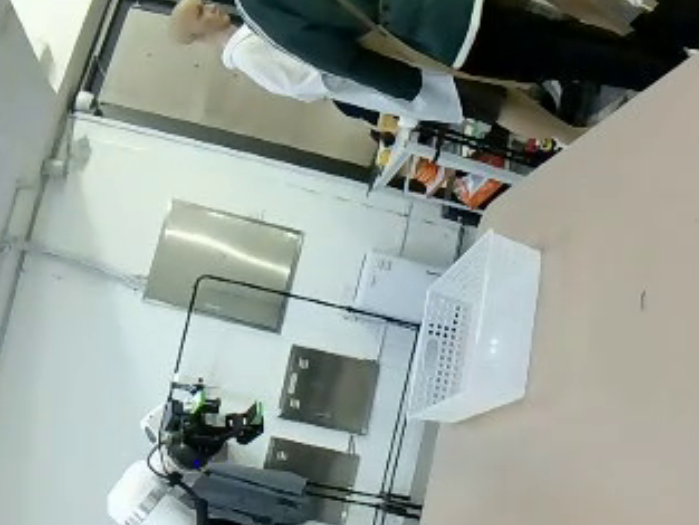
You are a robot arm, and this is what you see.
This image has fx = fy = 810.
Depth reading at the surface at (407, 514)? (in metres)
4.15
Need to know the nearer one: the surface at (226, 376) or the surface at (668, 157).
surface at (668, 157)
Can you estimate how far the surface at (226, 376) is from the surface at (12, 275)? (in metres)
1.28
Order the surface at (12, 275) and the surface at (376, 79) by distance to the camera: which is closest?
surface at (376, 79)
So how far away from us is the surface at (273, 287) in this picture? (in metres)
4.30
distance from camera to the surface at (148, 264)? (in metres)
4.23
